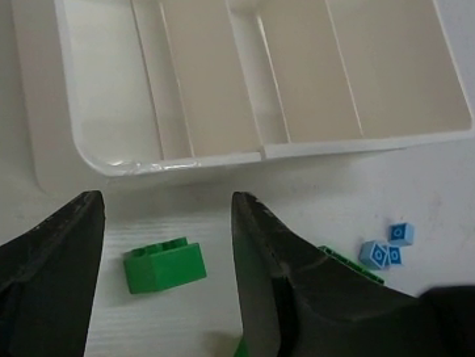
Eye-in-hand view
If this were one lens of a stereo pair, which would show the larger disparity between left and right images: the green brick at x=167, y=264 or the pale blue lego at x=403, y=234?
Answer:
the green brick
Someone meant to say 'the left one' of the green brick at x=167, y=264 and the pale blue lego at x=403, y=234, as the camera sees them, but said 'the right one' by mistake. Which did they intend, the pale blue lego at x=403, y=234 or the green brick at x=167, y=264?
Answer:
the green brick
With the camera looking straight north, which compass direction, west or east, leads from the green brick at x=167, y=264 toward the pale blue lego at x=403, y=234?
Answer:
east
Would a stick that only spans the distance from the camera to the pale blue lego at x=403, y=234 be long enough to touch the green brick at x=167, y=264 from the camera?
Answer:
yes
